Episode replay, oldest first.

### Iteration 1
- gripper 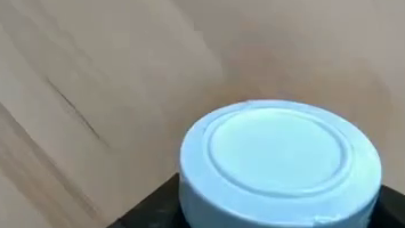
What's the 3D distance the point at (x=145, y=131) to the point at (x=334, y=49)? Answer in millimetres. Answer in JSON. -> {"estimate_mm": 92}
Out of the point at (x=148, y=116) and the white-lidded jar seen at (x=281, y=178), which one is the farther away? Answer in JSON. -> {"estimate": "point at (x=148, y=116)"}

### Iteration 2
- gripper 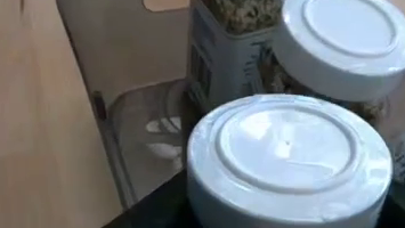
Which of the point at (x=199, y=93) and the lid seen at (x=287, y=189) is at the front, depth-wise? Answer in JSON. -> {"estimate": "lid seen at (x=287, y=189)"}
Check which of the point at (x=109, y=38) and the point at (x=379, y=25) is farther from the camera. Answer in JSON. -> {"estimate": "point at (x=109, y=38)"}
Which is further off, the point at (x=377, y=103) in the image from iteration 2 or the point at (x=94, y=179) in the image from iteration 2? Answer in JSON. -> {"estimate": "point at (x=94, y=179) in the image from iteration 2"}
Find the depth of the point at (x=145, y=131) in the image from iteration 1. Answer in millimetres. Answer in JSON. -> {"estimate_mm": 176}
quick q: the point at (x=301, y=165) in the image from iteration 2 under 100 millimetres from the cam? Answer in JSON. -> {"estimate": true}
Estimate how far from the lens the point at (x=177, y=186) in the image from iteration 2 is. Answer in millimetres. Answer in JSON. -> {"estimate_mm": 92}
